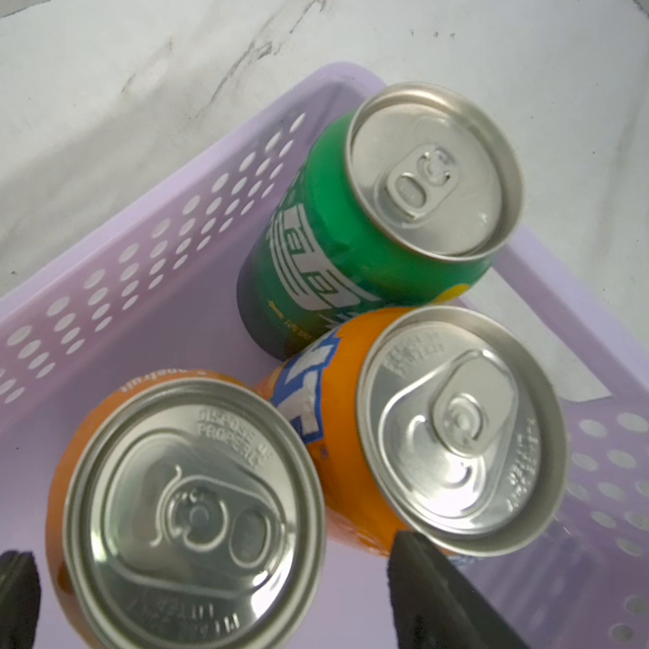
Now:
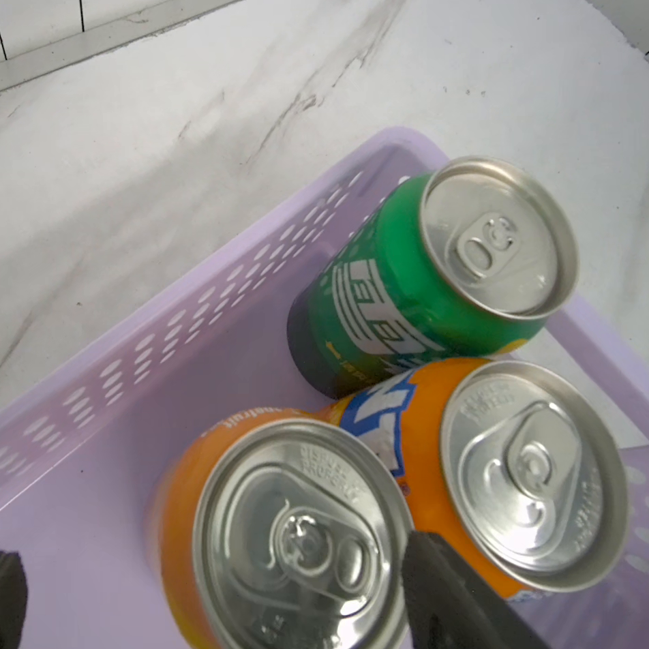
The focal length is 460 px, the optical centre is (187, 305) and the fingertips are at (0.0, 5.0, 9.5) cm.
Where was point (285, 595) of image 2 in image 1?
[172, 574]
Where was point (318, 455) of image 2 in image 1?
[218, 418]
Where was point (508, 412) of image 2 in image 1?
[436, 363]
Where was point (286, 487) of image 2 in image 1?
[178, 454]
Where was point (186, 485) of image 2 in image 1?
[69, 458]
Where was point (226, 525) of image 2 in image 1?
[107, 501]
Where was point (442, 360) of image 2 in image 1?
[374, 311]
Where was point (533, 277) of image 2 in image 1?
[473, 214]
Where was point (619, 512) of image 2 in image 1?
[557, 465]
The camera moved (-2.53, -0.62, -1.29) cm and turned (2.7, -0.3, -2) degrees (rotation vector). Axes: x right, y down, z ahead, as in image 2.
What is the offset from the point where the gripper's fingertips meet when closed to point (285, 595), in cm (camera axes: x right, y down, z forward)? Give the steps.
Match in image 1: (172, 574)
Lens distortion: small
Without the rotation = (172, 574) rotated by (-2.7, 0.3, 2) degrees = (164, 603)
Shift in x = 164 - 285 = -121 px
Pixels from centre = 164 - 187 = -23 px
Depth = (focal length × move right - pixels from centre × move ahead) / shift = (460 × (-2.53) - (-23) × (-1.29)) / (-121) = (-1163.8 - 29.67) / (-121) = -1193.47 / (-121) = 9.9 cm
Right of the camera ≈ 2.1 cm
Down from the camera ≈ 5.8 cm
Offset = (right, down, depth) - fingertips = (2.1, 5.8, 9.9) - (0.0, 5.0, 9.5) = (2.1, 0.8, 0.4) cm
Between the fingers? maybe
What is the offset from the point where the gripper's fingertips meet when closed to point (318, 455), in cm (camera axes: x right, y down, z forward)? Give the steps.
Match in image 1: (218, 418)
Lens distortion: small
Without the rotation = (218, 418) rotated by (-2.7, 0.3, 2) degrees = (216, 442)
Shift in x = 216 - 318 = -102 px
Pixels from centre = 216 - 187 = 29 px
Depth = (focal length × move right - pixels from centre × move ahead) / shift = (460 × (-2.53) - 29 × (-1.29)) / (-102) = (-1163.8 - (-37.41)) / (-102) = -1126.39 / (-102) = 11.0 cm
Right of the camera ≈ 3.1 cm
Down from the camera ≈ 3.3 cm
Offset = (right, down, depth) - fingertips = (3.1, 3.3, 11.0) - (0.0, 5.0, 9.5) = (3.1, -1.7, 1.5) cm
Between the fingers? no
